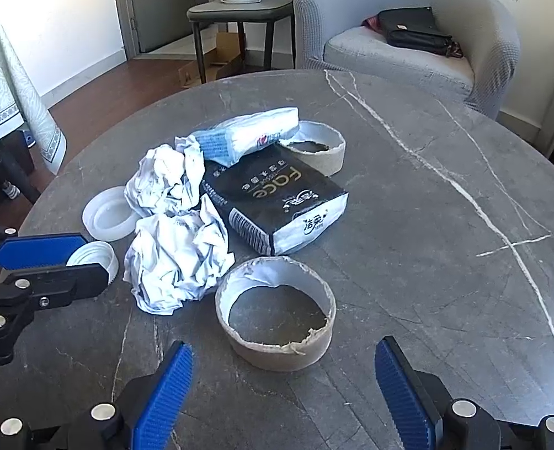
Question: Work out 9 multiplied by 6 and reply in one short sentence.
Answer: Nine multiplied by six is 54.

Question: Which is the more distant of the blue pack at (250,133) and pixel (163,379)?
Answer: The blue pack at (250,133)

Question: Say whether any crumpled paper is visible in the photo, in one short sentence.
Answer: Yes, there is crumpled white paper in the photo.

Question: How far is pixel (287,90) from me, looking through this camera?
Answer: Around 32.6 cm

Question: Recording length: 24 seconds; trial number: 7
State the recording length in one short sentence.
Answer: The recording length is 24 seconds.

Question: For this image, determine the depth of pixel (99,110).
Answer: Around 148.9 cm

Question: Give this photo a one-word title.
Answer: Clutter

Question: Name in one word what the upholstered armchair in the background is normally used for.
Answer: Sitting

